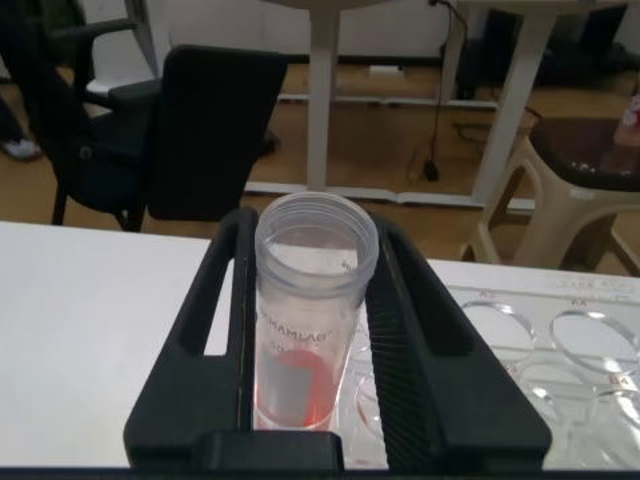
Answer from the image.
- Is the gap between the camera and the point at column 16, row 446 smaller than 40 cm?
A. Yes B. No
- A
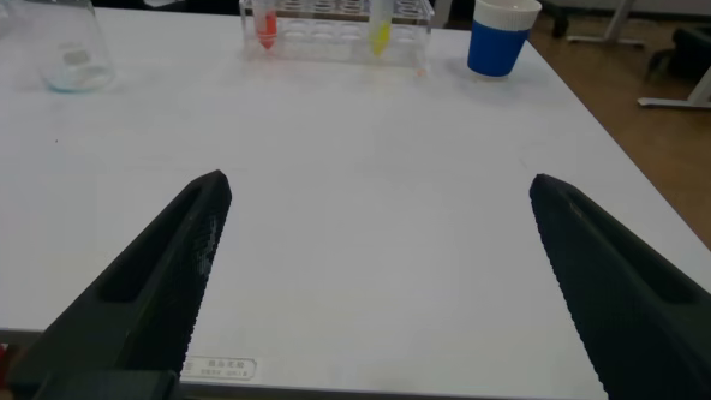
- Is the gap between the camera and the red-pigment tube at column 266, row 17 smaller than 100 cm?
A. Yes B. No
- A
